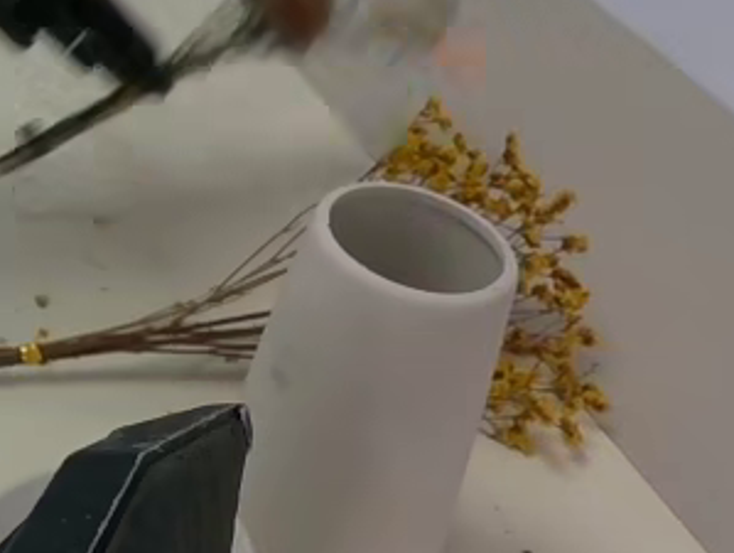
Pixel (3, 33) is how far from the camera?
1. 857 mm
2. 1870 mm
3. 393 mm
3
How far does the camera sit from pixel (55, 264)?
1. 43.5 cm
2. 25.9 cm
1
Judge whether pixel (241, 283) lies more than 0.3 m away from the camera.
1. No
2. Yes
2
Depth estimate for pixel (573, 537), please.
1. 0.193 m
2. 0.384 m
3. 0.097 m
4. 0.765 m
2
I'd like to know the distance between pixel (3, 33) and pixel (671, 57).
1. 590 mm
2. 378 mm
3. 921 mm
1
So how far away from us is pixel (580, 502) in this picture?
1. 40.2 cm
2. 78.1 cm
1
